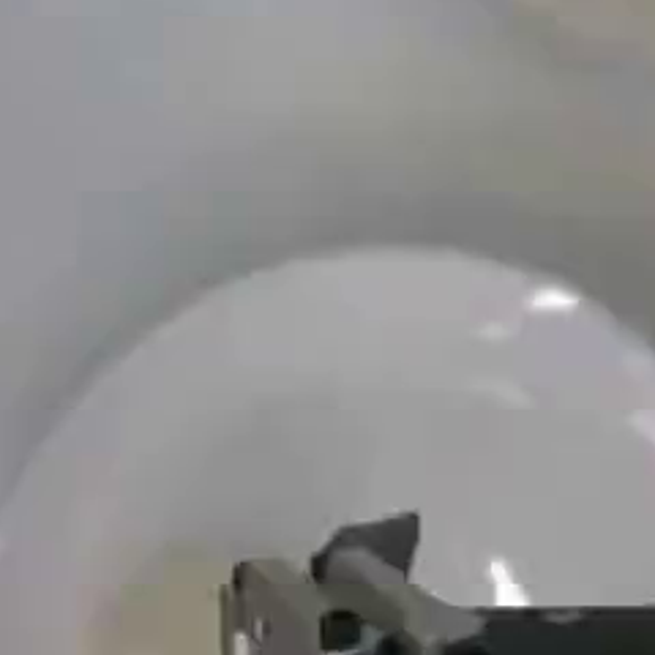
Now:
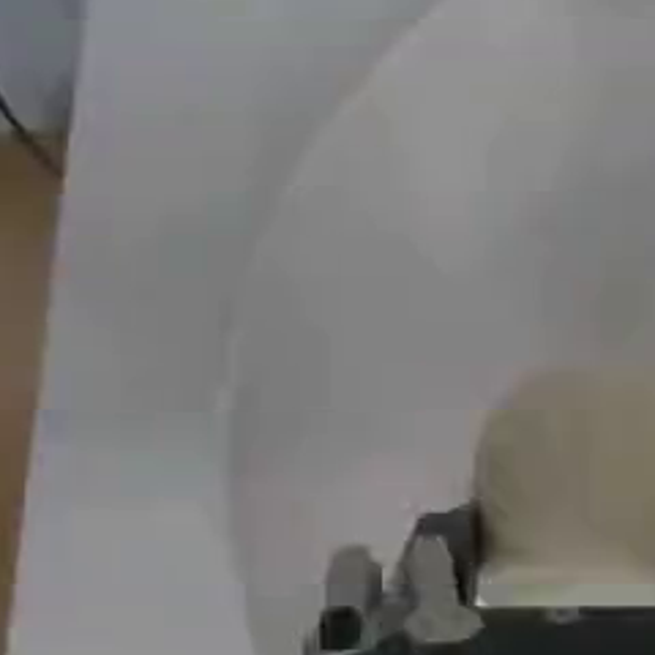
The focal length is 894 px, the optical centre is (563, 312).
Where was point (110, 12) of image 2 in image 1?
out of view
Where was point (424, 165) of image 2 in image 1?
[151, 425]
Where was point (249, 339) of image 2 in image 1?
[2, 555]
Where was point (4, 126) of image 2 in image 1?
out of view
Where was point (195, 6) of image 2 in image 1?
out of view
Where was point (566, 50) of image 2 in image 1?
[263, 345]
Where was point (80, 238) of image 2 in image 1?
out of view
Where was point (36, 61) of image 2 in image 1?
out of view
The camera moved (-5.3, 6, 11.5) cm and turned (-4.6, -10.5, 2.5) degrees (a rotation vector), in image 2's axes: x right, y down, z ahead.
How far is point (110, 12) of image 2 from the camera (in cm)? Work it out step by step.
Same point in image 1: out of view, so can't triangulate
Estimated depth ≈ 25.1 cm
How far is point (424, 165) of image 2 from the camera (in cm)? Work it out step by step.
Same point in image 1: (151, 425)
Lens distortion: small
With the camera's turn undone = (151, 425) rotated by (4.6, 10.5, -2.5) degrees = (342, 361)
Parallax in y = 361 − 165 = 196 px
Pixels from centre = 361 − 312 = 49 px
Depth = (focal length × move down − pixels from centre × move ahead) ÷ parallax = (894 × 6 − 49 × 11.5) ÷ 196 = (5364 − 563.5) ÷ 196 = 4800.5 ÷ 196 = 24.5 cm
